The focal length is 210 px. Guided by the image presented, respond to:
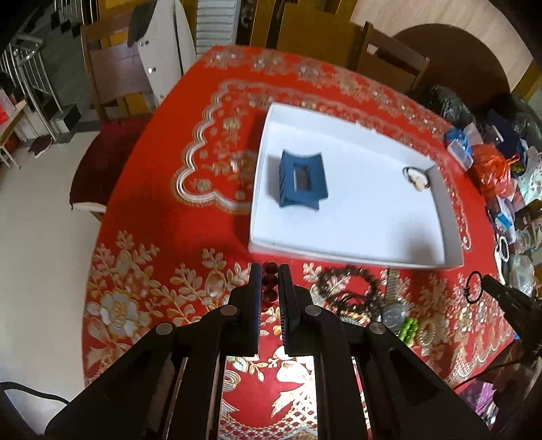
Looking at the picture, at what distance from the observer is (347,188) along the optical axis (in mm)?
262

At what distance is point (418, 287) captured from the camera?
8.90 inches

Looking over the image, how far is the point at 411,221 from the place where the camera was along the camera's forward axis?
264 millimetres

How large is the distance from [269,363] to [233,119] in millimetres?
314

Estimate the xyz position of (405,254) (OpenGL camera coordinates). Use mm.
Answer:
(188, -45, -240)

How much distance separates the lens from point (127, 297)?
0.17 meters

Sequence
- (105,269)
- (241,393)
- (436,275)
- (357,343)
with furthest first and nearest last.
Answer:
(436,275), (105,269), (241,393), (357,343)

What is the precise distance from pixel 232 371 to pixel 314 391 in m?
0.09

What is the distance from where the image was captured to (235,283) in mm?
193

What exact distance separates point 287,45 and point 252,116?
0.76 meters

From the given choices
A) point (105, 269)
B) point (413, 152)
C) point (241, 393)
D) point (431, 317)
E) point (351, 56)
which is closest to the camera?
point (241, 393)

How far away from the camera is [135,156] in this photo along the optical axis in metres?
0.23

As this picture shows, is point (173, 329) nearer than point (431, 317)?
Yes

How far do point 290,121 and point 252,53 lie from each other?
317 mm

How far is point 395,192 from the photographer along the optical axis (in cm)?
28.0

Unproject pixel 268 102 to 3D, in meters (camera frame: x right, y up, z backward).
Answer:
(0.000, 0.202, -0.314)

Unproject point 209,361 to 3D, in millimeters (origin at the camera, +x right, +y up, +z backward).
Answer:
(-17, -41, -49)

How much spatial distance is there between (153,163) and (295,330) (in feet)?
0.82

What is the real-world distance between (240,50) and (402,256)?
58.0 cm

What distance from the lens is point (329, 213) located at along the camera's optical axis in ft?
0.79

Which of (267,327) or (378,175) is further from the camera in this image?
(378,175)

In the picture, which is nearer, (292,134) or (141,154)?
(141,154)

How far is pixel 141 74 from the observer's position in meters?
0.53
